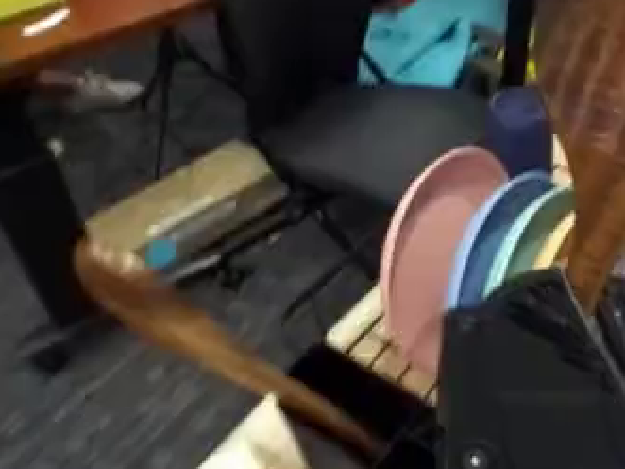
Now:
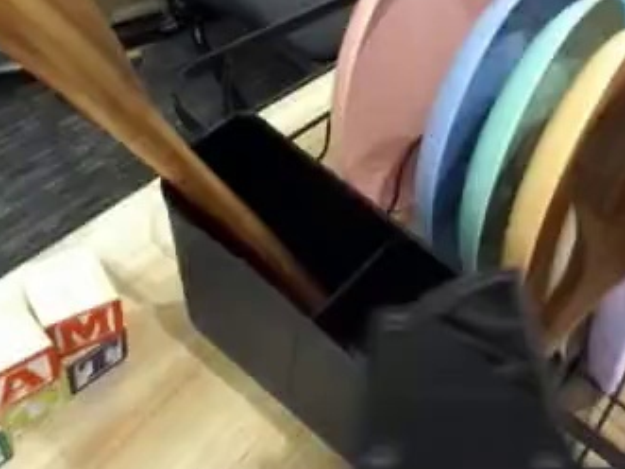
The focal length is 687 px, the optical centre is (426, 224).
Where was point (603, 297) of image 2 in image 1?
hidden
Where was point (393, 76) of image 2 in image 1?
[426, 275]
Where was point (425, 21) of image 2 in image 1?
[441, 230]
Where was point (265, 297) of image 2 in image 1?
[342, 463]
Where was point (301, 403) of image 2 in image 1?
out of view
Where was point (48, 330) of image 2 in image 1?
out of view
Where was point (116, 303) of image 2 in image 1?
out of view
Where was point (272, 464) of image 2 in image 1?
out of view
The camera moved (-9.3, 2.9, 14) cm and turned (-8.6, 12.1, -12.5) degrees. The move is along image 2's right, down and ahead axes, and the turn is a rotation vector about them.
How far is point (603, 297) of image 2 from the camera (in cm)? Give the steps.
Match in image 1: hidden, so can't triangulate
Estimated depth ≈ 30.1 cm
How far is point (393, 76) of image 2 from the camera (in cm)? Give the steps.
Match in image 1: (426, 275)
Lens distortion: small
With the camera's turn undone = (426, 275) rotated by (8.6, -12.1, 12.5) degrees = (280, 155)
Parallax in x = 280 - 393 = -113 px
Pixels from centre = 280 - 426 = -146 px
Depth = (focal length · move right - pixels from centre · move ahead) / parallax = (687 · (-9.3) - (-146) · 14) / (-113) = (-6389.1 - (-2044)) / (-113) = -4345.1 / (-113) = 38.5 cm
